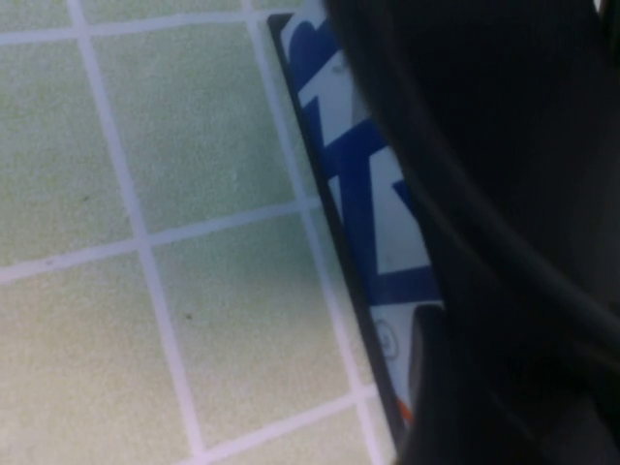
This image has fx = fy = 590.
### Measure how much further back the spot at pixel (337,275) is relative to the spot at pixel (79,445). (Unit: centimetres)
2.6cm

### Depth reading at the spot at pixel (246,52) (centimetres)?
14.3cm

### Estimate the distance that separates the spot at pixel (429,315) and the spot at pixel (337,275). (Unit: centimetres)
3.7cm

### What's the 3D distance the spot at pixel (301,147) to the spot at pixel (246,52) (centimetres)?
2.6cm

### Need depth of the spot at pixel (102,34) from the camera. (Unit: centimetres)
13.1cm

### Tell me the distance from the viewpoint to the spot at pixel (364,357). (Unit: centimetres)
14.3cm

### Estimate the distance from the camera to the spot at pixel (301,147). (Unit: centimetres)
14.5cm

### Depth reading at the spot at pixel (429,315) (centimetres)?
11.0cm

